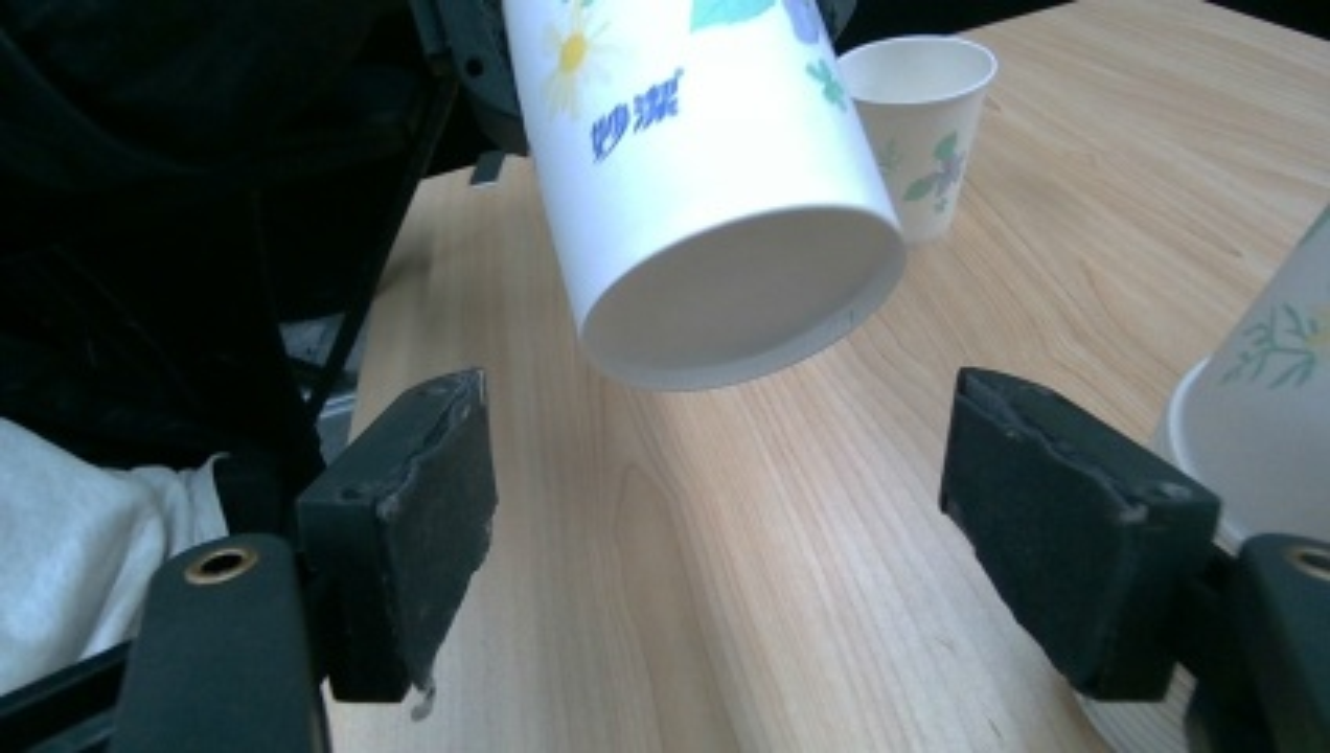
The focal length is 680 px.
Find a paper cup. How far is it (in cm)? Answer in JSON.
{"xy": [716, 205], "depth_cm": 9.0}
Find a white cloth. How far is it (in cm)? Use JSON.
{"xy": [98, 525], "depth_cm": 26.2}
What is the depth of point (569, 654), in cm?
22.6
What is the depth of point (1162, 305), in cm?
28.6
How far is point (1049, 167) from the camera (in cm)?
37.3
